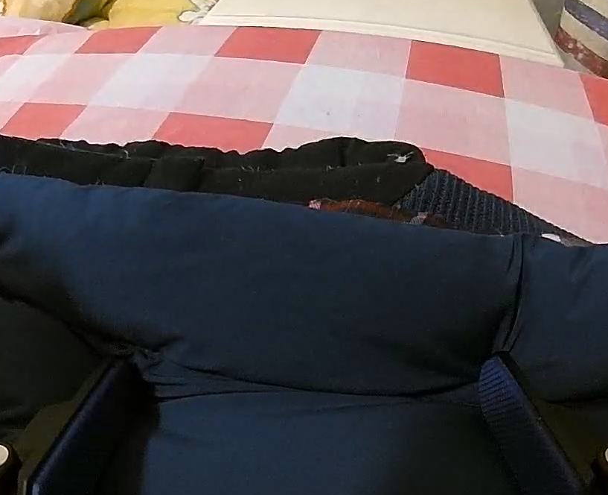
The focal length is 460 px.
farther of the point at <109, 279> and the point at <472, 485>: point at <109, 279>
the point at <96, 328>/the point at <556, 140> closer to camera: point at <96, 328>
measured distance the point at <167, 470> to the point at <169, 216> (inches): 2.5
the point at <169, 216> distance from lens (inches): 4.4
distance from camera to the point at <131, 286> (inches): 4.4
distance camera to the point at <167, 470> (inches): 3.9
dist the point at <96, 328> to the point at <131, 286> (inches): 0.7
